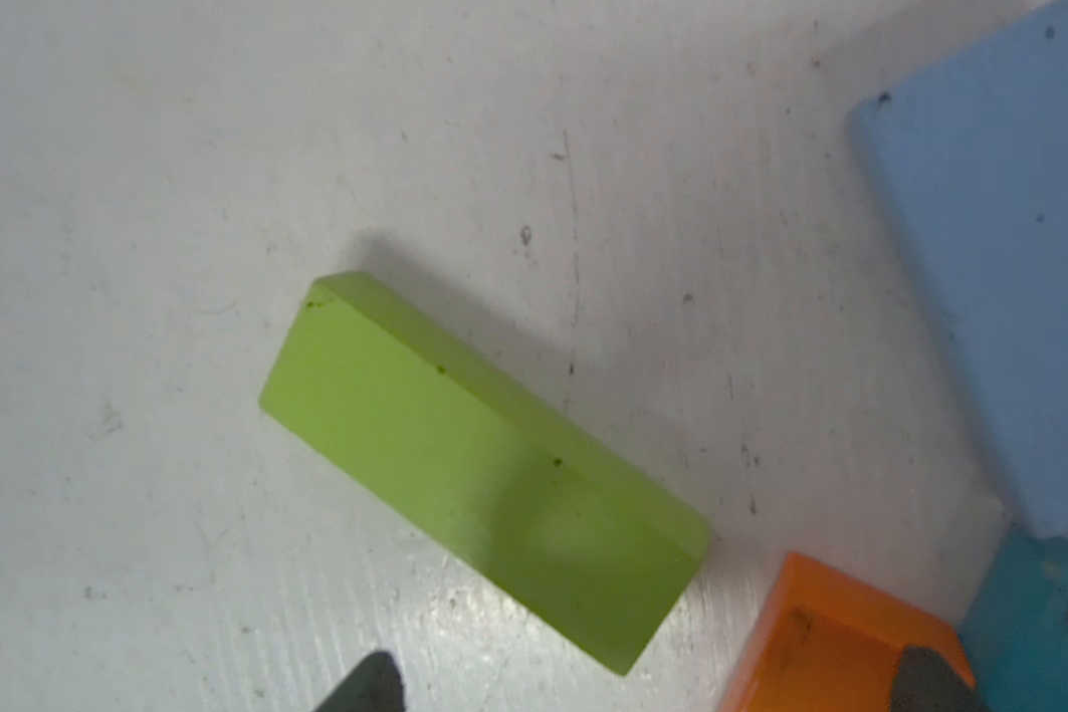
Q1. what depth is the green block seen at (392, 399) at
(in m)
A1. ~0.108 meters

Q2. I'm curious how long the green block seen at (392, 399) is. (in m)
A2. ~0.073 meters

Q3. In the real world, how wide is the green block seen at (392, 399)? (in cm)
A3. ~2.7 centimeters

